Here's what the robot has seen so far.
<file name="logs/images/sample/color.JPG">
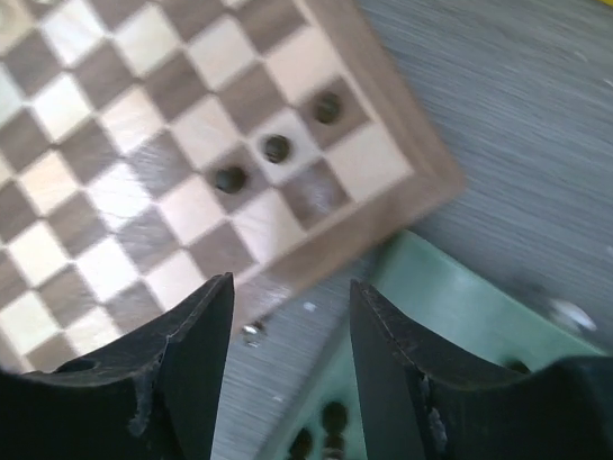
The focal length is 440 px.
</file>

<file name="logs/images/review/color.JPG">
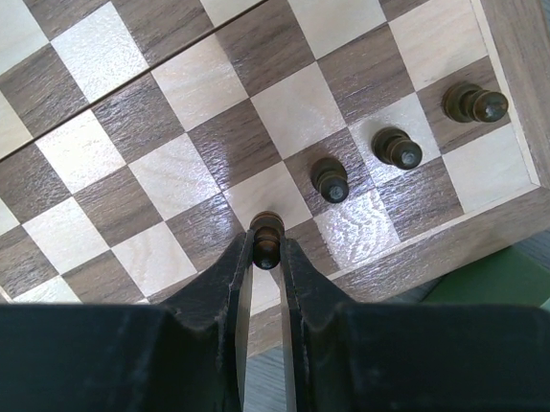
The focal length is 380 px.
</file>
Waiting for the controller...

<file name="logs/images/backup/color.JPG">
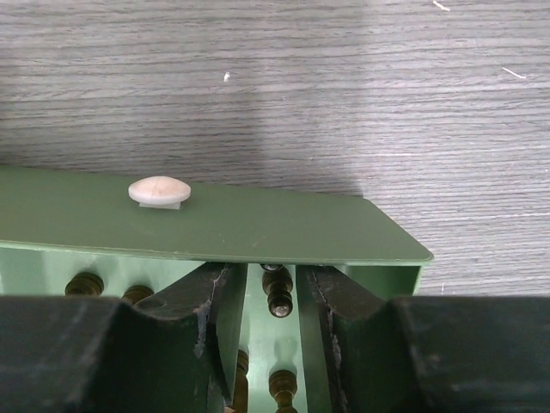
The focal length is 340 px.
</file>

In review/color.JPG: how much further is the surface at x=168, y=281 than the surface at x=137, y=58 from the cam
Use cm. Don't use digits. three centimetres
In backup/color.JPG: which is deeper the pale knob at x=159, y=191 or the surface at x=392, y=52 the surface at x=392, y=52
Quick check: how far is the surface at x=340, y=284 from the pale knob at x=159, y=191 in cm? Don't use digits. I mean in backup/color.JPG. seven centimetres
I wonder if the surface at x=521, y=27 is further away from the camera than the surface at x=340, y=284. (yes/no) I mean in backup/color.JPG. yes
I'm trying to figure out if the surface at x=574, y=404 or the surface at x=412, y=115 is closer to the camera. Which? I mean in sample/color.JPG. the surface at x=574, y=404
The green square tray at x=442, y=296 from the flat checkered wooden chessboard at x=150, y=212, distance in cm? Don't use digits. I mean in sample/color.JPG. seventeen centimetres
